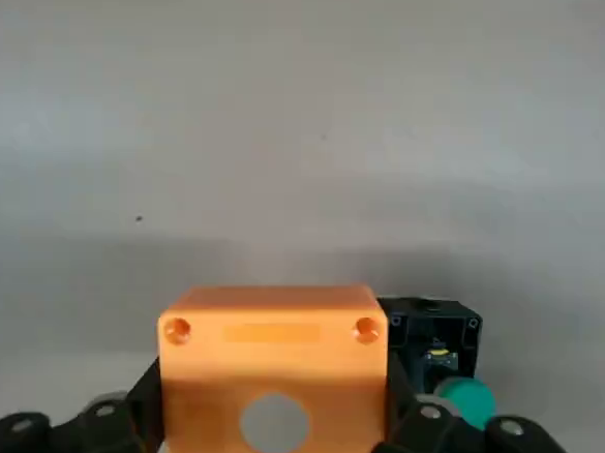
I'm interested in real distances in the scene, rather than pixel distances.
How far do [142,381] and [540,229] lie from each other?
0.986 ft

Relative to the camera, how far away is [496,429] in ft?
0.305

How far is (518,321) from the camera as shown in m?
0.314

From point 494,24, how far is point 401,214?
0.487 feet

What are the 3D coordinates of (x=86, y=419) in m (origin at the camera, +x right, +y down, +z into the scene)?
(-0.053, 0.048, 0.097)

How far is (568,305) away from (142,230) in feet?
1.085

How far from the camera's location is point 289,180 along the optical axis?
0.281m

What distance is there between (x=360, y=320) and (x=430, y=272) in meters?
0.195

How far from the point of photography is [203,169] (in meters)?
0.274

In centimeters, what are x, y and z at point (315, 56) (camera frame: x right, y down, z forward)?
(0.9, -11.5, 27.2)

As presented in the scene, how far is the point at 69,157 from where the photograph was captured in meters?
0.264

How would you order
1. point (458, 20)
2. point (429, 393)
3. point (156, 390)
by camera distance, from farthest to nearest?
point (458, 20) → point (429, 393) → point (156, 390)

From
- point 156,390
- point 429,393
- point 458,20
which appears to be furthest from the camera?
point 458,20

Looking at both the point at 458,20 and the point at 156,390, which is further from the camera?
the point at 458,20

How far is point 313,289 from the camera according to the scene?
14.9cm

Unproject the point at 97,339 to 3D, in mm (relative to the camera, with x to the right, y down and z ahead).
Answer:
(-145, 80, 280)

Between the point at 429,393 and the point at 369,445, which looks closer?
the point at 369,445

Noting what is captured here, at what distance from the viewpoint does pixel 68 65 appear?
257mm

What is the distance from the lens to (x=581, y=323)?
1.051 feet

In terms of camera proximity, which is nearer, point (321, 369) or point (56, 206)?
point (321, 369)

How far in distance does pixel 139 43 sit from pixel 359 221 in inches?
7.43

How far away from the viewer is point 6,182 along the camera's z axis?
0.261m

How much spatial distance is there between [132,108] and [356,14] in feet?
0.531
